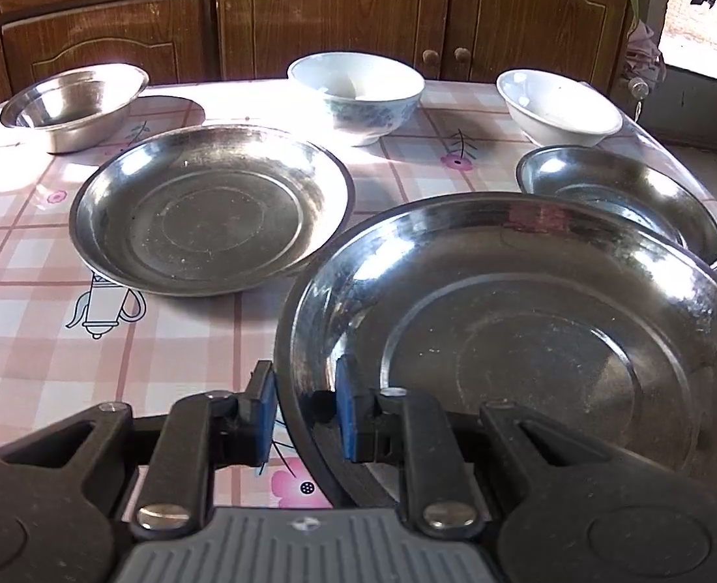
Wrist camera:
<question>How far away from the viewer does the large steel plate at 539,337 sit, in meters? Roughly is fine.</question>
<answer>roughly 0.20 meters</answer>
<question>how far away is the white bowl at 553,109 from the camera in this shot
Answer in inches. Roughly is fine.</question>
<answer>roughly 21 inches</answer>
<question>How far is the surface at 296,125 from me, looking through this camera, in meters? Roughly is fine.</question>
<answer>roughly 0.48 meters</answer>
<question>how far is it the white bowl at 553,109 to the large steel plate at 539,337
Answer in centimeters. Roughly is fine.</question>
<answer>roughly 45 centimeters</answer>
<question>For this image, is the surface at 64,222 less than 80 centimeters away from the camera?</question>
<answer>yes</answer>
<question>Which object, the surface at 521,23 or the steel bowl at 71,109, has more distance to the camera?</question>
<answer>the surface at 521,23</answer>
